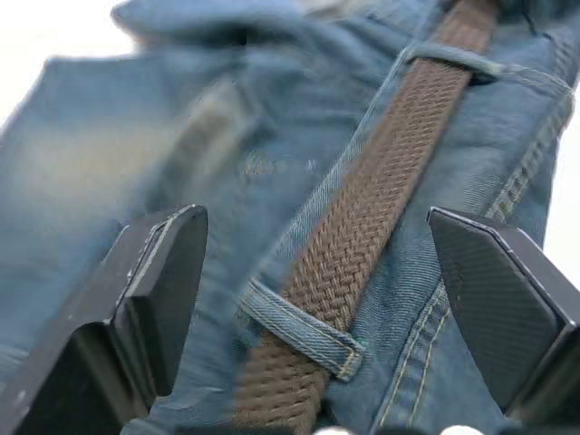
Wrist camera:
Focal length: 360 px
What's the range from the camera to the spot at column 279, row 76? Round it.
The spot at column 279, row 76 sits about 24 cm away.
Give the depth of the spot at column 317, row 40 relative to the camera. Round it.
Maybe 26 cm.
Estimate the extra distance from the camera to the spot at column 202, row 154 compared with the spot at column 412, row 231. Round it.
About 4 cm.
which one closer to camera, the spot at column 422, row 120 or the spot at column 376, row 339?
The spot at column 376, row 339 sits closer.
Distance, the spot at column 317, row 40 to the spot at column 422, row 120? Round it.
About 11 cm, straight-line.
